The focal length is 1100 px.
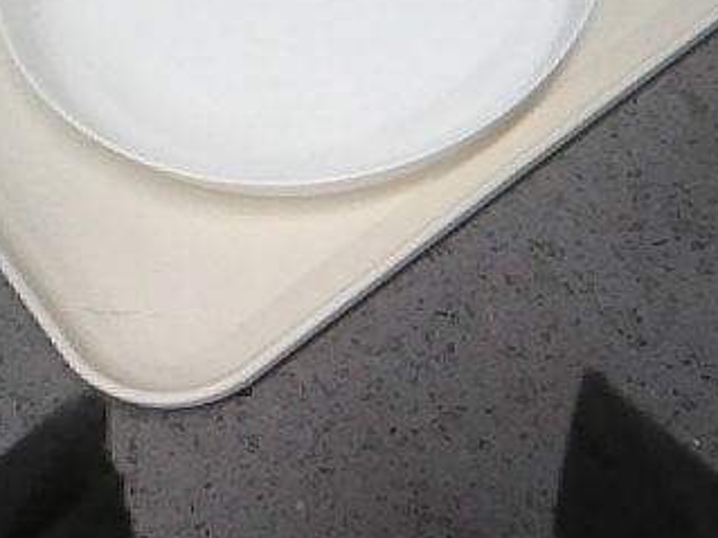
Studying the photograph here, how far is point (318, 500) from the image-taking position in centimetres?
26.7

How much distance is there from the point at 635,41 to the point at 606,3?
0.017 metres

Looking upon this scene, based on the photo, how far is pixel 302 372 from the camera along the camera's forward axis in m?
0.283

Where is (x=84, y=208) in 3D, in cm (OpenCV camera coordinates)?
(-7.7, -1.7, 30.8)

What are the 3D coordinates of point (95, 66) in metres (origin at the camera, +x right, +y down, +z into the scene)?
(-0.078, -0.060, 0.326)

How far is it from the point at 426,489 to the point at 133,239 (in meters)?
0.105

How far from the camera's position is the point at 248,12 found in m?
0.334

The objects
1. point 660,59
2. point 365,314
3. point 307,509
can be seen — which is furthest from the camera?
point 660,59

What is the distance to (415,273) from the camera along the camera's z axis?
0.962 ft

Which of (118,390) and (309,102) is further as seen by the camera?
(309,102)

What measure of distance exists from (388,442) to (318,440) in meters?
0.017

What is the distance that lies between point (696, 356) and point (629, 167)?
0.058 m

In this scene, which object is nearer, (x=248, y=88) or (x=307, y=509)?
(x=307, y=509)

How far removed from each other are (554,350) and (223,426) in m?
0.086

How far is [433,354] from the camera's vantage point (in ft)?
0.927

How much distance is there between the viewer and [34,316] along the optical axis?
0.294 metres

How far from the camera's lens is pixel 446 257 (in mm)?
295

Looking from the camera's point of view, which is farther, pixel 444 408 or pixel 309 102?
pixel 309 102

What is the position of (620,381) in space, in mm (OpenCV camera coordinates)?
(65, 28, 275)

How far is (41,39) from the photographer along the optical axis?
32.4cm

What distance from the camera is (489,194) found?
0.298 m

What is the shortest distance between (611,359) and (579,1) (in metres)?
0.106

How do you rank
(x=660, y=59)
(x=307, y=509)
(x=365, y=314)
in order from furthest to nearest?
(x=660, y=59) > (x=365, y=314) > (x=307, y=509)
